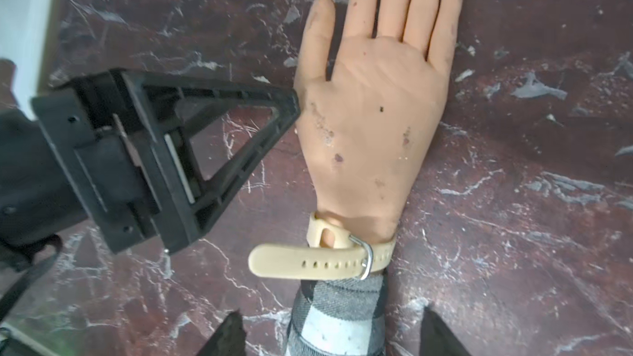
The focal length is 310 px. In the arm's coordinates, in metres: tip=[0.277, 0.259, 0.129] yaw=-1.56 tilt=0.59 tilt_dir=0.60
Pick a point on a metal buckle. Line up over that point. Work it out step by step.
Metal buckle: at (366, 260)
Where the gripper would land: (381, 255)
Error right in the picture ≈ -0.006 m
Error up in the picture ≈ 0.000 m
Picture right, in the arm's axes = (cos(yaw), sin(yaw)) = (cos(-1.56), sin(-1.56)) = (0.011, -1.000)
Picture up, in the arm's axes = (-sin(yaw), cos(yaw)) = (1.000, 0.011)
Move = error right × picture right + error up × picture up = -0.006 × (0.011, -1.000) + 0.000 × (1.000, 0.011) = (0.000, 0.006) m
New position = tip + move = (0.277, 0.259) + (0.000, 0.006) = (0.277, 0.265) m
Length of the move = √(0.000² + 0.006²) = 0.006 m
Lined up before moving (within 0.02 m)? 0.006 < 0.02, so yes
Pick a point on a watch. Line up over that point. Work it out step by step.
Watch: at (322, 260)
Where the gripper would land: (381, 255)
Error right in the picture ≈ -0.022 m
Error up in the picture ≈ 0.004 m
Picture right, in the arm's axes = (cos(yaw), sin(yaw)) = (cos(-1.56), sin(-1.56)) = (0.011, -1.000)
Picture up, in the arm's axes = (-sin(yaw), cos(yaw)) = (1.000, 0.011)
Move = error right × picture right + error up × picture up = -0.022 × (0.011, -1.000) + 0.004 × (1.000, 0.011) = (0.004, 0.022) m
New position = tip + move = (0.277, 0.259) + (0.004, 0.022) = (0.281, 0.281) m
Length of the move = √(0.004² + 0.022²) = 0.022 m
Lined up before moving (within 0.02 m)? 0.022 ≥ 0.02, so no
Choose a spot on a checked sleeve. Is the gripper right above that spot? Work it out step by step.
Checked sleeve: at (341, 355)
Where the gripper would land: (381, 255)
Error right in the picture ≈ -0.019 m
Error up in the picture ≈ -0.047 m
Picture right, in the arm's axes = (cos(yaw), sin(yaw)) = (cos(-1.56), sin(-1.56)) = (0.011, -1.000)
Picture up, in the arm's axes = (-sin(yaw), cos(yaw)) = (1.000, 0.011)
Move = error right × picture right + error up × picture up = -0.019 × (0.011, -1.000) + (-0.047) × (1.000, 0.011) = (-0.047, 0.018) m
New position = tip + move = (0.277, 0.259) + (-0.047, 0.018) = (0.230, 0.277) m
Length of the move = √((-0.047)² + 0.018²) = 0.050 m
Lined up (within 0.02 m)? 0.050 ≥ 0.02, so no
